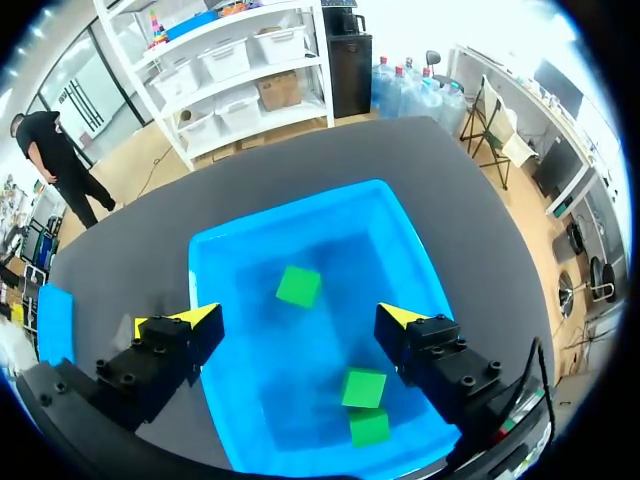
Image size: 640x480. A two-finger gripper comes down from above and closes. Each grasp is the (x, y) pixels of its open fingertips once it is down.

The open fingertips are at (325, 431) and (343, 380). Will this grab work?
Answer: No

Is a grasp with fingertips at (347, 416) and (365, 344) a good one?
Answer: Yes

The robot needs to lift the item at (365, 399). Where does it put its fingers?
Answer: [[330, 378], [389, 384]]

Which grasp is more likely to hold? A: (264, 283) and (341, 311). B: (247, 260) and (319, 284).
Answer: A

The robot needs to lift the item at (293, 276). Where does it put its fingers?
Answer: [[276, 283], [331, 299]]

